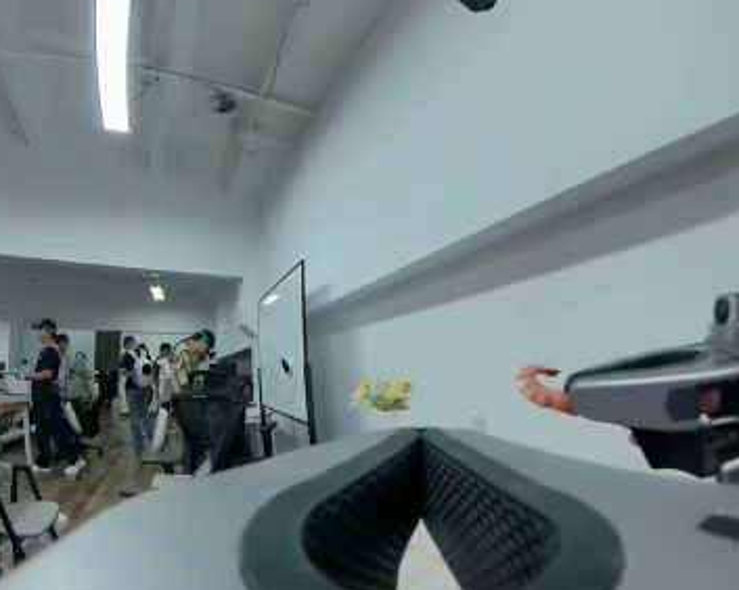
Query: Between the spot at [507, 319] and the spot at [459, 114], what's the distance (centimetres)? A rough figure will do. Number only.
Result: 76
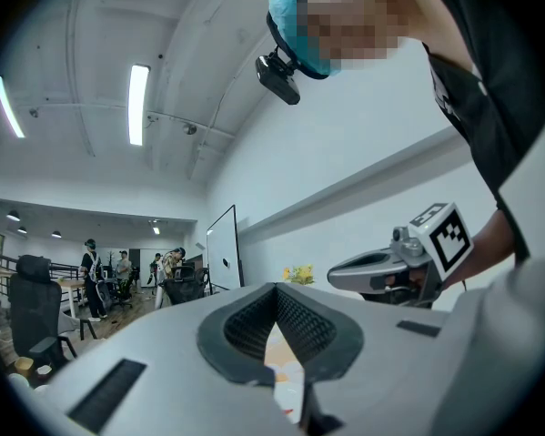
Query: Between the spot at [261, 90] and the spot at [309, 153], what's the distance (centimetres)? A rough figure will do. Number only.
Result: 133
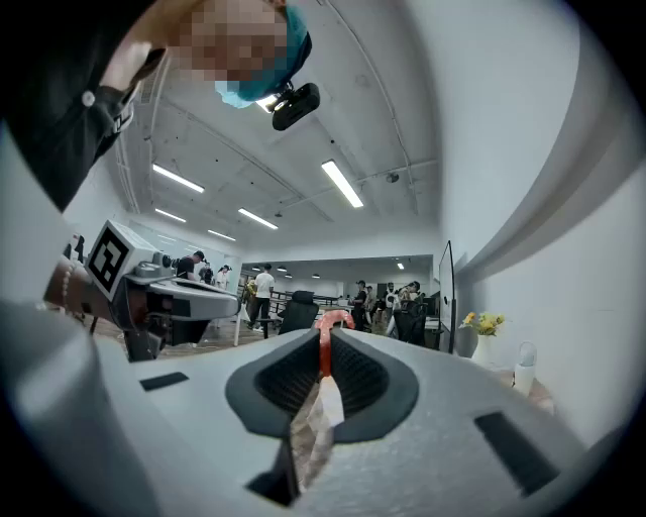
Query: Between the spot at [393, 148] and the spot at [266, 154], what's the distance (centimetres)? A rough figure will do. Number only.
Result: 223
